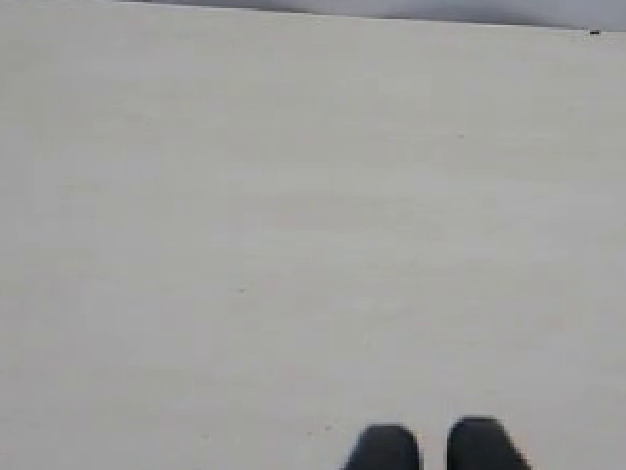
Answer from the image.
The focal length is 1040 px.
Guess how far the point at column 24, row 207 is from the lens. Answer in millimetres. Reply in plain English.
About 498 millimeters.
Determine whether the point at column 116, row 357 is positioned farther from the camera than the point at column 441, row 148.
Nope
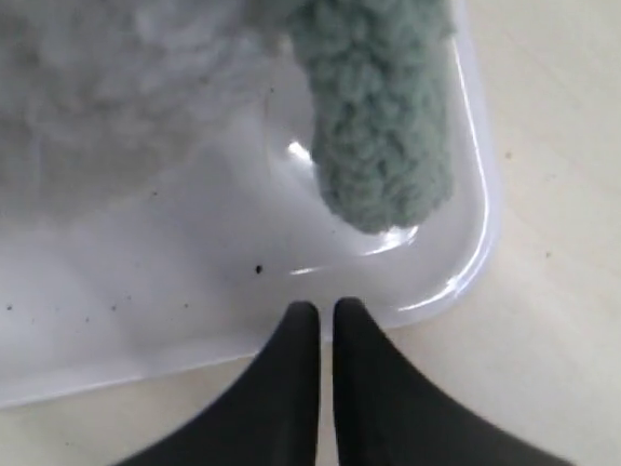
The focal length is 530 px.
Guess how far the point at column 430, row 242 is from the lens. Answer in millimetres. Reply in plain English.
About 162 millimeters.
